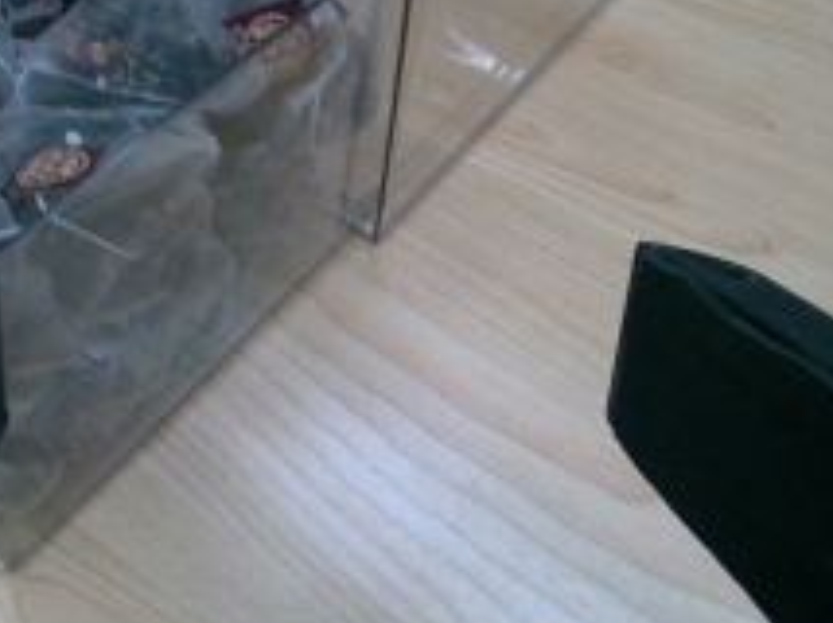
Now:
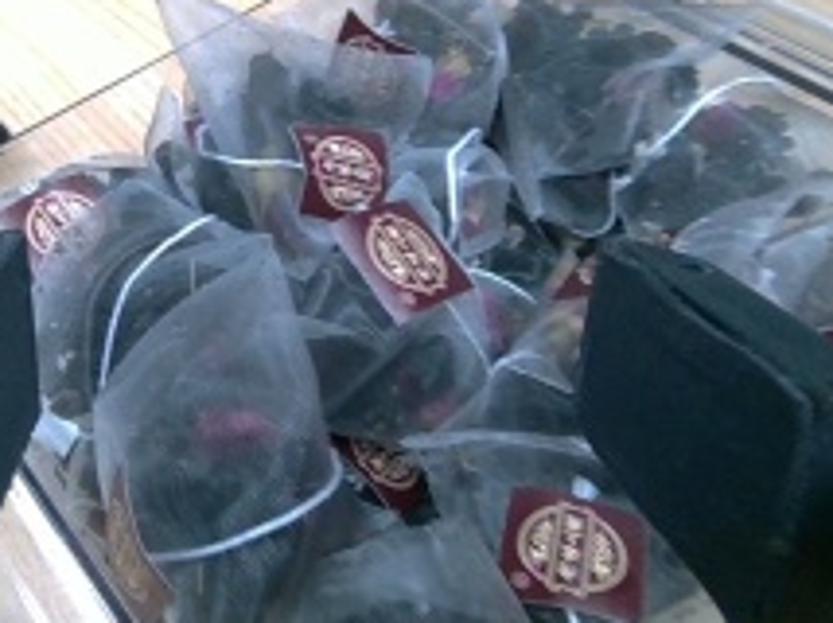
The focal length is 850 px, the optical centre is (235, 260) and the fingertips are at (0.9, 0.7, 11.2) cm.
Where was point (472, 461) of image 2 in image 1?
out of view
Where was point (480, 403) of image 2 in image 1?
[11, 103]
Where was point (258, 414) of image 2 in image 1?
out of view
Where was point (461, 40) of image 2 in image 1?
out of view
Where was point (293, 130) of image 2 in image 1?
out of view
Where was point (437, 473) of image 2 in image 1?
out of view
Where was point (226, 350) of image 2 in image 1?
out of view
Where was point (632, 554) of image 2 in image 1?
[92, 161]
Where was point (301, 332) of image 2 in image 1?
out of view
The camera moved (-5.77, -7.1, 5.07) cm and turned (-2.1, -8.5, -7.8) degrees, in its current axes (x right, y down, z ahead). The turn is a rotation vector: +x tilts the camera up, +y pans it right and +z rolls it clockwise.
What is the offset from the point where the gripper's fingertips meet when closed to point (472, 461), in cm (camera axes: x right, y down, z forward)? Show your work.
Same point in image 1: out of view, so can't triangulate
Estimated depth ≈ 13.5 cm
Right of the camera = (x - centre x) · depth / focal length = (472 - 235) · 13.5 / 850 = 3.8 cm
Down from the camera = (y - centre y) · depth / focal length = (461 - 260) · 13.5 / 850 = 3.2 cm
From the fingertips = (right, down, depth) - fingertips = (3.8, 3.2, 13.5) - (0.9, 0.7, 11.2) = (2.9, 2.5, 2.3) cm
Between the fingers? no
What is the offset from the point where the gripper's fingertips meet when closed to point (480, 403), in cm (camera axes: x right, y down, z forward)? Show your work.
Same point in image 1: (11, 103)
Lens distortion: small
With the camera's turn undone = (11, 103) rotated by (2.1, 8.5, 7.8) degrees = (165, 55)
Shift in y = 55 - 403 = -348 px
Pixels from centre = 55 - 260 = -205 px
Depth = (focal length · move down - pixels from centre · move ahead) / shift = (850 · (-7.1) - (-205) · 5.07) / (-348) = (-6035 - (-1039.35)) / (-348) = -4995.65 / (-348) = 14.4 cm
Right of the camera = (x - centre x) · depth / focal length = (480 - 235) · 14.4 / 850 = 4.2 cm
Down from the camera = (y - centre y) · depth / focal length = (403 - 260) · 14.4 / 850 = 2.4 cm
From the fingertips = (right, down, depth) - fingertips = (4.2, 2.4, 14.4) - (0.9, 0.7, 11.2) = (3.3, 1.7, 3.2) cm
Between the fingers? no
